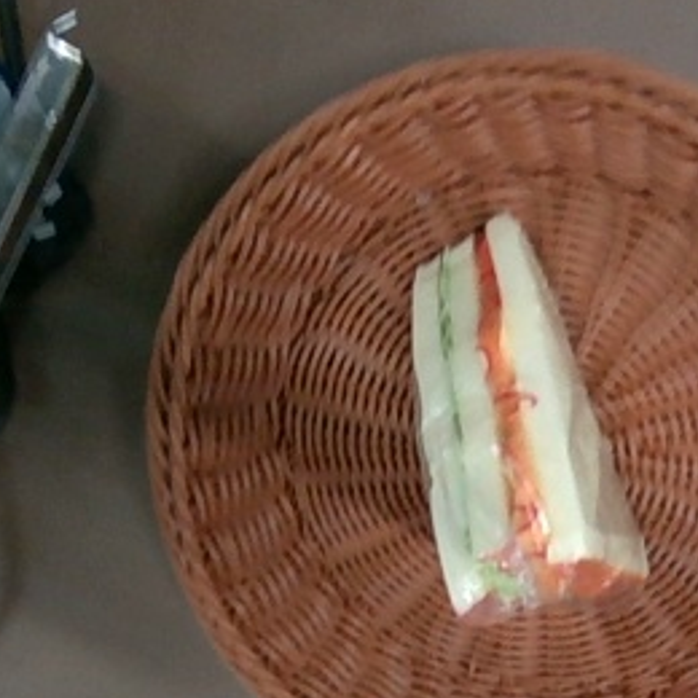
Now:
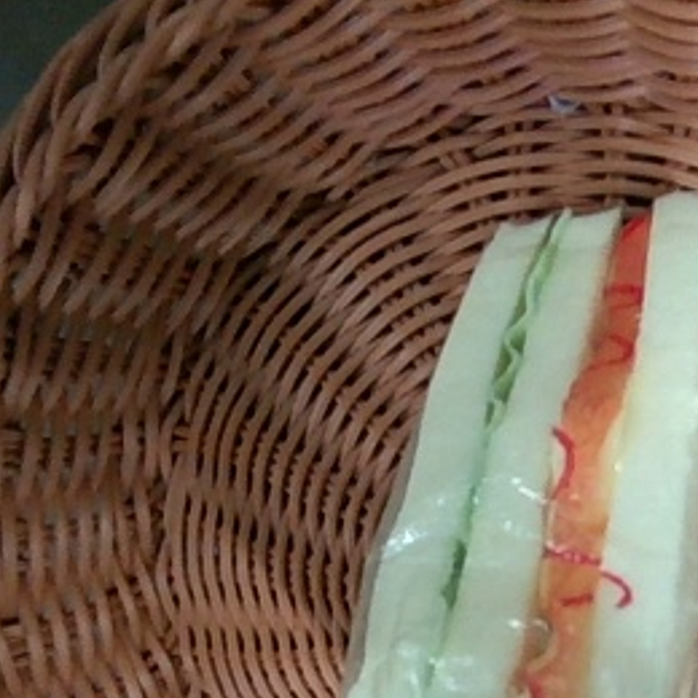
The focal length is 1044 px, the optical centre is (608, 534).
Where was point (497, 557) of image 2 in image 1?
[472, 406]
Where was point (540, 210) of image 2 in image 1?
[434, 253]
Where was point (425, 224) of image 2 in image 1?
[379, 284]
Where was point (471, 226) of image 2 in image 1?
[402, 275]
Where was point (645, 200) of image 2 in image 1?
[482, 226]
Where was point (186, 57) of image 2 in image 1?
[237, 249]
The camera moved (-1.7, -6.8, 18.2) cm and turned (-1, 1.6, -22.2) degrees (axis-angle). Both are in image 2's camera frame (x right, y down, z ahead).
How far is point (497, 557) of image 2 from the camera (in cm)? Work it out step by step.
Same point in image 1: (472, 406)
Lens distortion: small
Corrected for the turn = (472, 406) rotated by (1, -1.6, 22.2) degrees = (505, 340)
Parallax in y = 340 − 557 = -217 px
Pixels from centre = 340 − 534 = -194 px
Depth = (focal length × move down − pixels from centre × move ahead) / parallax = (1044 × (-6.8) − (-194) × 18.2) / (-217) = (-7099.2 − (-3530.8)) / (-217) = -3568.4 / (-217) = 16.4 cm
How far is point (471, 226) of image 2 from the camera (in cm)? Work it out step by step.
Same point in image 1: (402, 275)
Lens distortion: small
Corrected for the turn = (402, 275) rotated by (1, -1.6, 22.2) degrees = (489, 190)
Parallax in y = 190 − 226 = -36 px
Pixels from centre = 190 − 534 = -344 px
Depth = (focal length × move down − pixels from centre × move ahead) / parallax = (1044 × (-6.8) − (-344) × 18.2) / (-36) = (-7099.2 − (-6260.8)) / (-36) = -838.4 / (-36) = 23.3 cm
